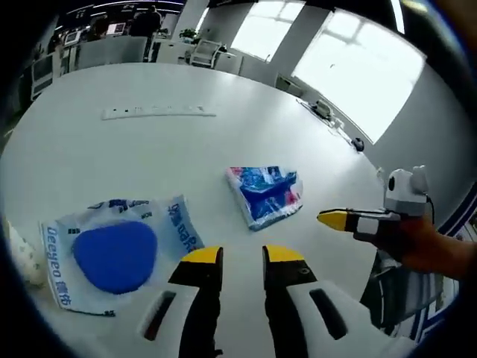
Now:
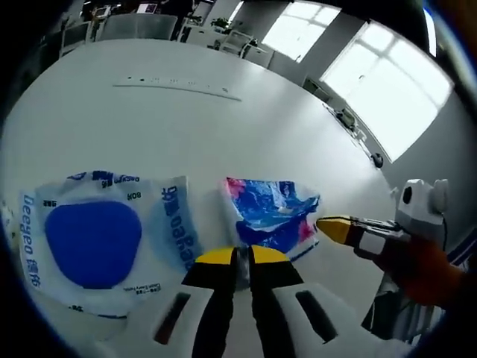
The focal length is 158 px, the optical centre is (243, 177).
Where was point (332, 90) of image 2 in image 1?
[304, 84]
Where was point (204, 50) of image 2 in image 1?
[176, 67]
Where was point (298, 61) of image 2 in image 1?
[268, 60]
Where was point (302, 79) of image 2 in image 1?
[274, 78]
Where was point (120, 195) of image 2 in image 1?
[135, 216]
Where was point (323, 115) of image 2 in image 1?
[299, 112]
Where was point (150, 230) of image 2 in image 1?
[163, 238]
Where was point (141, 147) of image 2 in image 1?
[140, 174]
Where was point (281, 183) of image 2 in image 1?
moved
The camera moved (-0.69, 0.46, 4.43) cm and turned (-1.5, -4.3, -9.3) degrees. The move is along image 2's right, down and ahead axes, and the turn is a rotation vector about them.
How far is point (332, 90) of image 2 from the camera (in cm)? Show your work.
In image 1: (304, 84)
Lens distortion: too large to triangulate
Depth ~ 190.8 cm
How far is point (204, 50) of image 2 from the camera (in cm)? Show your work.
In image 1: (176, 67)
Lens distortion: too large to triangulate
Depth ~ 55.6 cm
